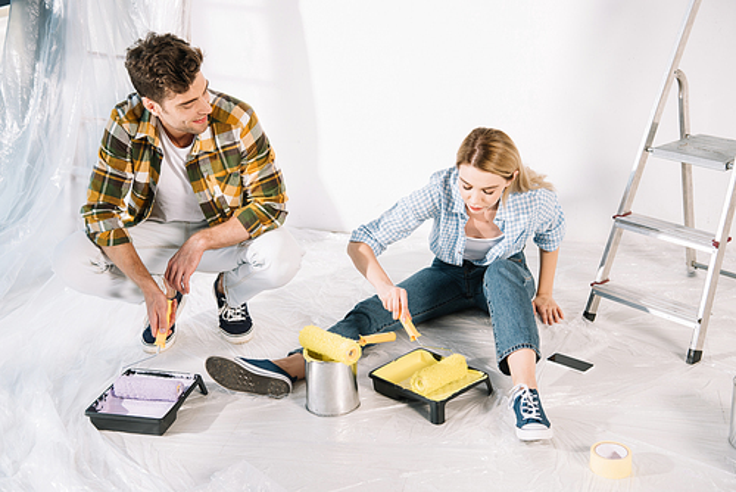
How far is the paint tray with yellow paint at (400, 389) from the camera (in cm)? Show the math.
Edge pixels: (369, 374), (492, 392)
True span ≈ 31.6 cm
Apparent span = √((492 - 369)² + (392 - 374)²) = 124 px
Focal length ≈ 670 px
Distance from the camera = focal length × true span / apparent span = 670 × 31.6 / 124 = 170.7 cm
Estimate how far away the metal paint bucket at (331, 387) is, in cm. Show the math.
Edge pixels: (323, 356), (322, 416)
True span ≈ 14.4 cm
Apparent span = √((323 - 322)² + (416 - 356)²) = 60 px
Distance from the camera = focal length × true span / apparent span = 670 × 14.4 / 60 = 160.8 cm
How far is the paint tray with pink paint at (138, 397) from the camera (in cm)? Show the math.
Edge pixels: (85, 414), (207, 391)
True span ≈ 29.8 cm
Apparent span = √((207 - 85)² + (414 - 391)²) = 124 px
Distance from the camera = focal length × true span / apparent span = 670 × 29.8 / 124 = 161.0 cm
